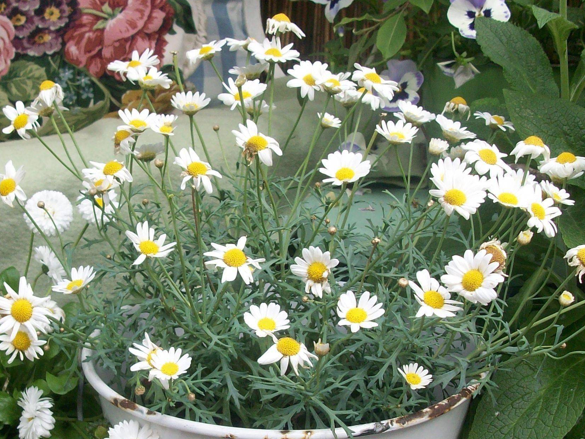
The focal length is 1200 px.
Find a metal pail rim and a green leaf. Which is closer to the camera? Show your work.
Metal pail rim: pixel (274, 434), depth ≈ 84.9 cm
Green leaf: pixel (528, 412), depth ≈ 96.0 cm
Compare the depths: 84.9 < 96.0
Answer: metal pail rim
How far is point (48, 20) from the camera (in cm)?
132.1
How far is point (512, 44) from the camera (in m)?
0.999
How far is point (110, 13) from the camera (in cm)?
133.0
